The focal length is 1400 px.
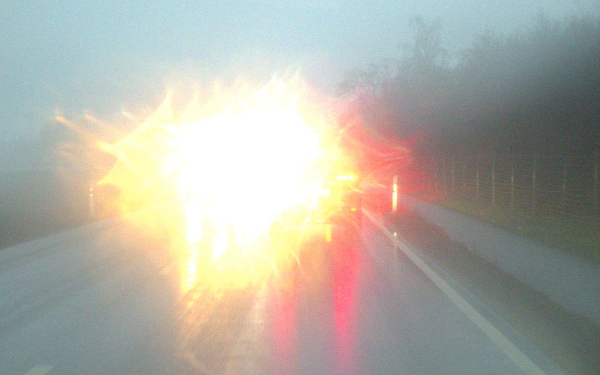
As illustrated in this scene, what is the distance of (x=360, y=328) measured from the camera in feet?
83.1

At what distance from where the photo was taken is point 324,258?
25.5m

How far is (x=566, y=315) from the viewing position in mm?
13762

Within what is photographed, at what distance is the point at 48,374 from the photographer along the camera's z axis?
9.71 meters

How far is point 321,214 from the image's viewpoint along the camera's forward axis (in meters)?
25.4

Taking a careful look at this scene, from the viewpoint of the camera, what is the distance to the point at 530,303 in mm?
14902

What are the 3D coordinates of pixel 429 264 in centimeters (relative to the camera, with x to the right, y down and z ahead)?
(183, 108, 1985)

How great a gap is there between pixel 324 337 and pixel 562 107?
2166 cm

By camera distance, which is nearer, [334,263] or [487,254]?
[487,254]

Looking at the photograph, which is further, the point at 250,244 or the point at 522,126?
the point at 522,126

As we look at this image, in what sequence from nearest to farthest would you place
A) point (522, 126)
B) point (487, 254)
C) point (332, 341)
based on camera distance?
point (487, 254) → point (332, 341) → point (522, 126)

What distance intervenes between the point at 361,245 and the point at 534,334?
1284 cm

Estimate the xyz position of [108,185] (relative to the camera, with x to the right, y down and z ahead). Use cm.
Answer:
(-549, -6, 4023)

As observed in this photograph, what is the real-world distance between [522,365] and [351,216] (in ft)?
48.8

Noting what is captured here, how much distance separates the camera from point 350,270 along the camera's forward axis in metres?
25.4

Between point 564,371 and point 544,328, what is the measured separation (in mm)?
2411

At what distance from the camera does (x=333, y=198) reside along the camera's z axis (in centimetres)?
2538

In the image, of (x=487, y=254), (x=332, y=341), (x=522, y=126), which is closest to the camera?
(x=487, y=254)

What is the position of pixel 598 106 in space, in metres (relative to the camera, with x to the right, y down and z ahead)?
(8.47, -2.27, 39.50)

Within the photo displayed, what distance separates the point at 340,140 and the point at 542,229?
8118 millimetres

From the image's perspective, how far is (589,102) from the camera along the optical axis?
130ft

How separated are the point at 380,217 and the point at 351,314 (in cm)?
183

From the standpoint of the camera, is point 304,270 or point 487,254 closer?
point 487,254
